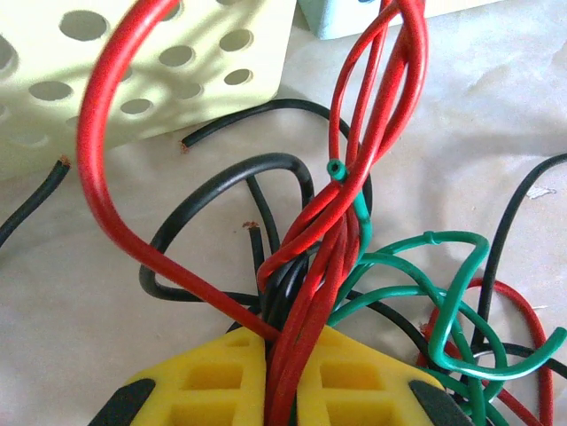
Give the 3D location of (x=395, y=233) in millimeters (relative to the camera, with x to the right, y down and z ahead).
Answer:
(40, 6, 117)

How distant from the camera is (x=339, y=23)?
0.397 ft

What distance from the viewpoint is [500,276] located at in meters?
0.116

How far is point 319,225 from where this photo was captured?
0.242 ft

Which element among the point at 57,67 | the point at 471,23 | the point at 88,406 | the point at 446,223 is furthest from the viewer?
the point at 471,23

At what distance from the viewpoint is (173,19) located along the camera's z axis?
0.070 m

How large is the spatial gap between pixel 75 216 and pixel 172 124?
0.042 meters

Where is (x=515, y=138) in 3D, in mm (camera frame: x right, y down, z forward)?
(89, -29, 129)

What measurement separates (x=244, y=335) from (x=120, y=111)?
2.67 inches

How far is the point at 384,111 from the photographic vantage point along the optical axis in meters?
0.064

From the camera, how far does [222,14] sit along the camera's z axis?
7.3 cm

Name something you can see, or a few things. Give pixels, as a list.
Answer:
- thin red wire [95, 152]

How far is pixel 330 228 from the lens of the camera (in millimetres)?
77

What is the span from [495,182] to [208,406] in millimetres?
120

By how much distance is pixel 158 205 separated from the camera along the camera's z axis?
0.372 ft

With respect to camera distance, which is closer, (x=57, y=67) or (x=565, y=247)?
(x=57, y=67)

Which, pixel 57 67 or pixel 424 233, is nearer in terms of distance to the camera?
pixel 57 67
